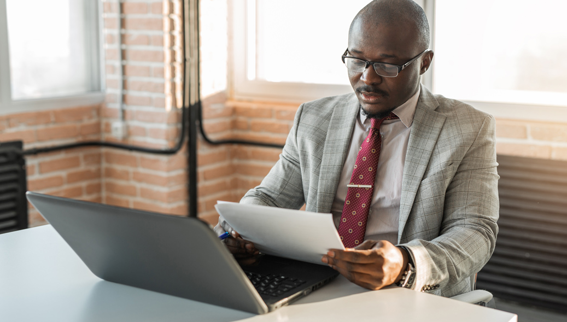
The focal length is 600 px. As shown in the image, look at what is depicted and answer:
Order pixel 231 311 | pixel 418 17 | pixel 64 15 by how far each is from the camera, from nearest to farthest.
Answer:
1. pixel 231 311
2. pixel 418 17
3. pixel 64 15

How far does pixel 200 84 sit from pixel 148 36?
356 millimetres

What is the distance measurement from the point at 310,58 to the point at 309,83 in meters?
0.15

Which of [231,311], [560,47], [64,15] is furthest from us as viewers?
[64,15]

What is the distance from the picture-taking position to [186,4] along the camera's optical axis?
3.06m

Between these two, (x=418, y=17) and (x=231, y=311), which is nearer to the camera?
(x=231, y=311)

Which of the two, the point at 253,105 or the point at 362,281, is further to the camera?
the point at 253,105

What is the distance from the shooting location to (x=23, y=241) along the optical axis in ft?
5.06

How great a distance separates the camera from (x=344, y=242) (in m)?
1.71

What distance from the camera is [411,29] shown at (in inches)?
65.2

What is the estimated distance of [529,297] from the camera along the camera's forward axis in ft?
8.72

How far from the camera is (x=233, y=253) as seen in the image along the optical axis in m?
1.38

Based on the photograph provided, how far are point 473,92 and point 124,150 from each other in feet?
6.00

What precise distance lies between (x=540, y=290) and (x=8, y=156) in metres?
2.53

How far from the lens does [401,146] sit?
68.6 inches

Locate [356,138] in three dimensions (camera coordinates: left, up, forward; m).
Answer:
(-0.22, 0.07, 1.82)

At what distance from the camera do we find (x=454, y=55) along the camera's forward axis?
9.03ft

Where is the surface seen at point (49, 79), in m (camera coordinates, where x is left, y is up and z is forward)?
(1.22, 0.42, 3.13)

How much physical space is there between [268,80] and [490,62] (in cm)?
118

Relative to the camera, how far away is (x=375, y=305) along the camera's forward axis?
115cm

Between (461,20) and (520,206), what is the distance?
2.86ft

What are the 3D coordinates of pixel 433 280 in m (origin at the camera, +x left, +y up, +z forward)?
(-0.34, -0.27, 1.35)

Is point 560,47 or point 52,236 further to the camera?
point 560,47
